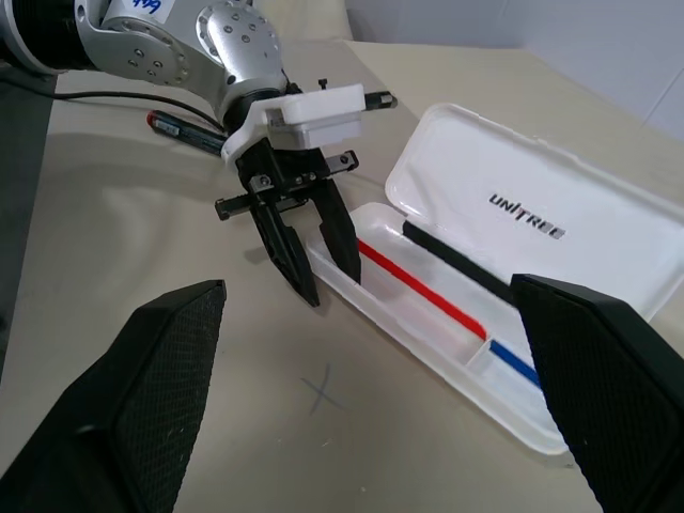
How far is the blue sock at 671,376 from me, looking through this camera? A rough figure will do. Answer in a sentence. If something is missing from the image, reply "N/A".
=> N/A
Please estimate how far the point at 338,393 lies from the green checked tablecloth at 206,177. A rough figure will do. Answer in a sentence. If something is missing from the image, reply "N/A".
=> N/A
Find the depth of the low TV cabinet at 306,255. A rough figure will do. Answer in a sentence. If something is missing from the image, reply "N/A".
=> N/A
Please report the distance between the lens and the point at 347,313. A rough figure will do. Answer in a sentence.
=> Along the camera's viewing axis, the point at 347,313 is 0.28 metres out.
